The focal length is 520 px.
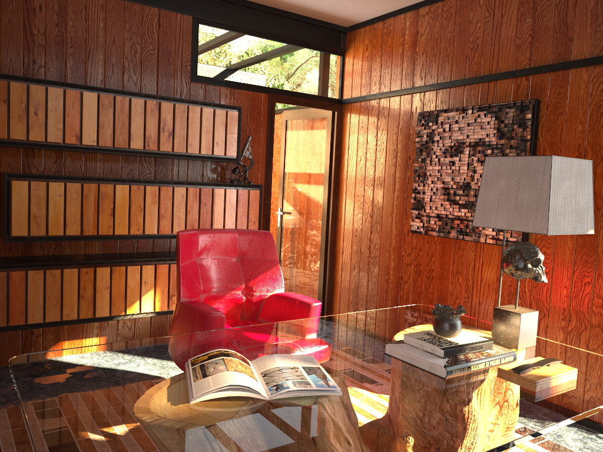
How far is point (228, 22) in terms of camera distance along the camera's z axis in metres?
3.87

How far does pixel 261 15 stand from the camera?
4.02 m

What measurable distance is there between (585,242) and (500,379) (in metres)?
1.52

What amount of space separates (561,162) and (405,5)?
2.46 meters

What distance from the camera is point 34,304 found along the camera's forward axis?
3.03 metres

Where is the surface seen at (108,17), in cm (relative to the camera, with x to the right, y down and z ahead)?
(-126, -136, 341)

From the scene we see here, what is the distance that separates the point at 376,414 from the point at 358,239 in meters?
3.04

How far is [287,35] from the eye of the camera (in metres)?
4.17

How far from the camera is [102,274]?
10.6 feet

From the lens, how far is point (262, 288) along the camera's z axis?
2831 millimetres

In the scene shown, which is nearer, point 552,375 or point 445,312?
point 552,375

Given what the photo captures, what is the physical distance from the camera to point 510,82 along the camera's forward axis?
319 cm

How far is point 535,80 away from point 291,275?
278 centimetres

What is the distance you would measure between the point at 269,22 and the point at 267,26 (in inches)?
1.6

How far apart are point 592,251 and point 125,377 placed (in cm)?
244

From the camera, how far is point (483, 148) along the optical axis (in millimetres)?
3276

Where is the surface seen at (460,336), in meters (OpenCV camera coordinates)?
(0.57, 0.40, 1.88)

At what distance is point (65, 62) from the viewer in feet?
10.8

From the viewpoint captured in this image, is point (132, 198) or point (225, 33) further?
point (225, 33)

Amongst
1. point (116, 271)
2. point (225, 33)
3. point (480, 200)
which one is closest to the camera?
point (480, 200)

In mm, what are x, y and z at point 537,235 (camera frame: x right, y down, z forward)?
(1379, 53, 3053)

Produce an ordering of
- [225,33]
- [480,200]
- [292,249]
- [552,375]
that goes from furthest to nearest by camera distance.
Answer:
[292,249] → [225,33] → [480,200] → [552,375]

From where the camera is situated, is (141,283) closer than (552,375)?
No
